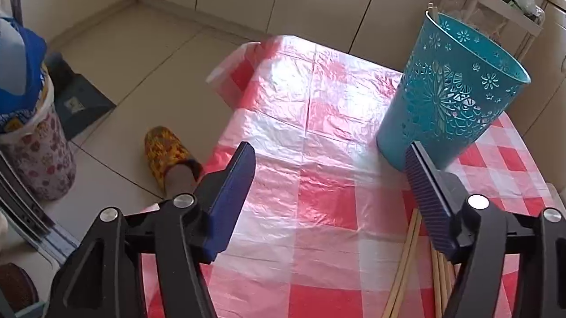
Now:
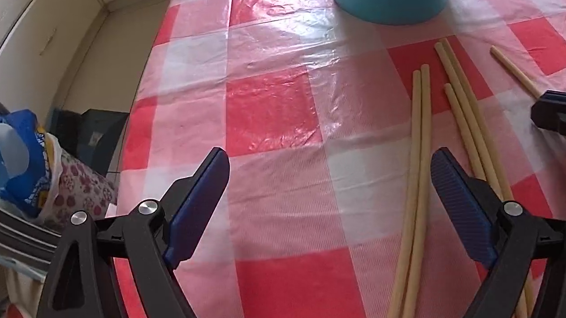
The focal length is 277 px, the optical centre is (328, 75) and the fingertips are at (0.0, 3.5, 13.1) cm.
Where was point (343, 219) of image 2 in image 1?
[361, 275]
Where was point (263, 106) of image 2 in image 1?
[324, 196]
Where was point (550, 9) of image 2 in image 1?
[506, 194]
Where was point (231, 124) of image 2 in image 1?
[302, 199]
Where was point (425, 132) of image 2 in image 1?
[413, 244]
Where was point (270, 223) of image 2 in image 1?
[319, 266]
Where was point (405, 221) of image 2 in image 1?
[393, 285]
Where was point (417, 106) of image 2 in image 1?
[412, 229]
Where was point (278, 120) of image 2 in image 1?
[332, 209]
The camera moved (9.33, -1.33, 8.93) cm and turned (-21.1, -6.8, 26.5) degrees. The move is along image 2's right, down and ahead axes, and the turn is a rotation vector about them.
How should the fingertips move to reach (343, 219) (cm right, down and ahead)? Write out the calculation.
Same point in image 1: (361, 275)
Lens distortion: too large to triangulate
Estimated depth ≈ 11.9 cm
Right of the camera ≈ 0.7 cm
Down from the camera ≈ 6.9 cm
Offset = (right, down, depth) − fingertips = (0.7, 6.9, 11.9) − (0.0, 3.5, 13.1) = (0.7, 3.4, -1.2) cm
Would the fingertips close on that exact spot? no
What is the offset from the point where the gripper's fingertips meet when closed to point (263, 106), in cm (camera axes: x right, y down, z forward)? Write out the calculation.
Same point in image 1: (324, 196)
Lens distortion: small
Without the rotation = (324, 196) rotated by (21.1, 6.8, -26.5) degrees = (384, 74)
Shift in x = 384 − 263 = 121 px
Pixels from centre = 384 − 328 = 56 px
Depth = (focal length × move right − pixels from centre × move ahead) ÷ shift = (277 × 9.33 − 56 × 8.93) ÷ 121 = (2584.41 − 500.08) ÷ 121 = 2084.33 ÷ 121 = 17.2 cm
Right of the camera ≈ -4.2 cm
Down from the camera ≈ 2.0 cm
Offset = (right, down, depth) − fingertips = (-4.2, 2.0, 17.2) − (0.0, 3.5, 13.1) = (-4.2, -1.5, 4.1) cm
Would the fingertips close on that exact spot? no
